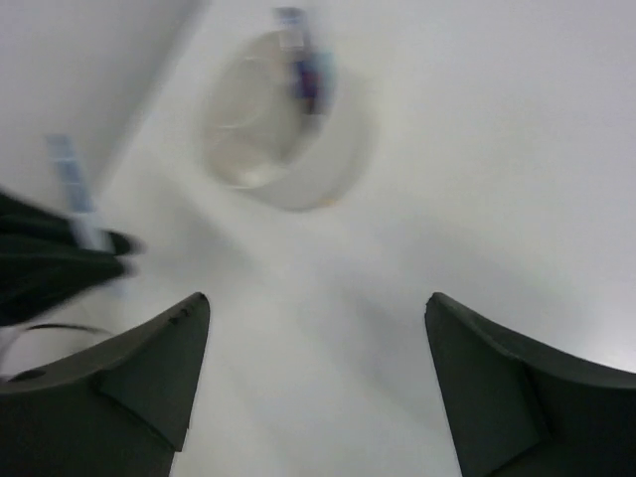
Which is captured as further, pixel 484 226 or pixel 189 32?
pixel 189 32

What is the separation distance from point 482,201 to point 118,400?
0.294 meters

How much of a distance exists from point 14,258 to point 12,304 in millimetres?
37

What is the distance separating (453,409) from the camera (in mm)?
119

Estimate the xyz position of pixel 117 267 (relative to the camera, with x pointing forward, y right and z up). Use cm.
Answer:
(24.2, -12.8, -1.7)

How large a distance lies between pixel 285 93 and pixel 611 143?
25.5 cm

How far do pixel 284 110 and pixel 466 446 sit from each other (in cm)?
30.3

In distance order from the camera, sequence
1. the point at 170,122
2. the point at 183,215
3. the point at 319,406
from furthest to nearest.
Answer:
1. the point at 170,122
2. the point at 183,215
3. the point at 319,406

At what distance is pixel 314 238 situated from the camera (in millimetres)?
377

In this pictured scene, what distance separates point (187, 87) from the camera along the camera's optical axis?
20.05 inches

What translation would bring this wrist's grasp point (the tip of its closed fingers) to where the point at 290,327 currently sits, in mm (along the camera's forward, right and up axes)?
(222, -28, -58)

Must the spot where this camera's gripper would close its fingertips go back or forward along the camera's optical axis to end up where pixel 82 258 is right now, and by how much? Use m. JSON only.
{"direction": "forward", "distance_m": 0.082}

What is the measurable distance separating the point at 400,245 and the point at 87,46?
583mm

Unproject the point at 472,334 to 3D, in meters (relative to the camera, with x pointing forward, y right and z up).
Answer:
(0.103, 0.040, -0.025)

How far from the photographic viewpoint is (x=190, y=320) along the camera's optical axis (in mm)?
124

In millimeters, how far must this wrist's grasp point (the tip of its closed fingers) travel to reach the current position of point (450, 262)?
197

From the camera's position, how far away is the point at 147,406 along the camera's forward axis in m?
0.095

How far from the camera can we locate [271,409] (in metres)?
0.362

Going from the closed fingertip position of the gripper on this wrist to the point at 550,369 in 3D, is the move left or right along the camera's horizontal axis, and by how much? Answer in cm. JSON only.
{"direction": "right", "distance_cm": 4.6}

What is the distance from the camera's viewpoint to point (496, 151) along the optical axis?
1.032 ft

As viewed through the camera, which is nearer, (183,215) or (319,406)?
(319,406)

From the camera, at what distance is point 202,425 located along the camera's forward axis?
395mm

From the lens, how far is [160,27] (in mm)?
565

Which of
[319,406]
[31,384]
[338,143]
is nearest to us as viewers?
[31,384]

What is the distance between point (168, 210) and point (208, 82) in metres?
0.168

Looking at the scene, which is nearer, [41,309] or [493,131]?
[41,309]

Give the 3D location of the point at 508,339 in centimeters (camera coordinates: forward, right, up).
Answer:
(9.6, 4.6, -2.4)
